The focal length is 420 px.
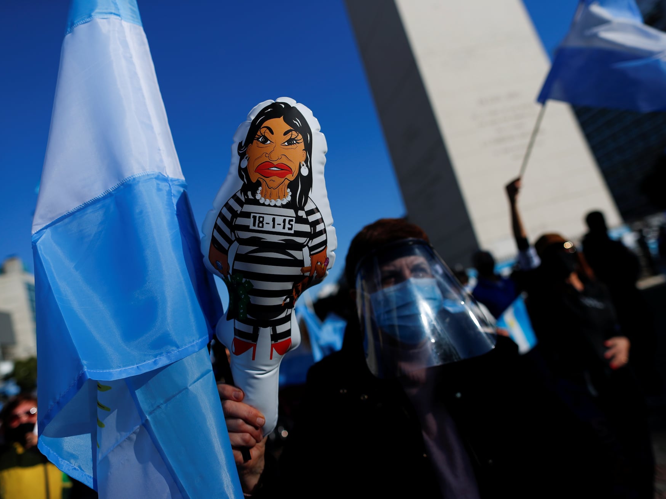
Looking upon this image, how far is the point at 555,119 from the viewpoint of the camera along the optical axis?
2497 centimetres

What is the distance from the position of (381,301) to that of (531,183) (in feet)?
81.0

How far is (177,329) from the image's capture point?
1003mm

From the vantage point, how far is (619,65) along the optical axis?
3.14m

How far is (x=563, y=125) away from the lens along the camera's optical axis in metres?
24.9

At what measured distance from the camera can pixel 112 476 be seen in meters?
1.02

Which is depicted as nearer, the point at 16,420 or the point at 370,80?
the point at 16,420

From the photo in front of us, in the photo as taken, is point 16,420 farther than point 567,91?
No

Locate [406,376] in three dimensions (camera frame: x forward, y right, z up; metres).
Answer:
(1.50, 0.26, -0.45)

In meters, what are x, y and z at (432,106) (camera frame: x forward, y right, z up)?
(23.87, 5.63, 8.10)

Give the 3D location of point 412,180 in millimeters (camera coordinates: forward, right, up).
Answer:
(27807, 5229, 4601)

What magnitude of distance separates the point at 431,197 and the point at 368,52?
41.1 ft

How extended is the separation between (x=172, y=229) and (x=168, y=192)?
119 mm

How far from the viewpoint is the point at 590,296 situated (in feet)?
9.15

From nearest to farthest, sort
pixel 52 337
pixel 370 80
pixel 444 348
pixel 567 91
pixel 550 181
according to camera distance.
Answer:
1. pixel 52 337
2. pixel 444 348
3. pixel 567 91
4. pixel 550 181
5. pixel 370 80

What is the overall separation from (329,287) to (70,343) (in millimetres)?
54305

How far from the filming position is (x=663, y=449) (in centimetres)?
344

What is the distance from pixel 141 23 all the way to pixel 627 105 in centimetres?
325

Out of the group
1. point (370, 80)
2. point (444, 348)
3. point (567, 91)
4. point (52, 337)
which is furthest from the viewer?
point (370, 80)

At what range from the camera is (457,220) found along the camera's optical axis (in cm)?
2382

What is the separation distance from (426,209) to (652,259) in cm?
1242

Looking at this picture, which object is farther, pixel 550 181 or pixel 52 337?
pixel 550 181

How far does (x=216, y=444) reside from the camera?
1005 millimetres
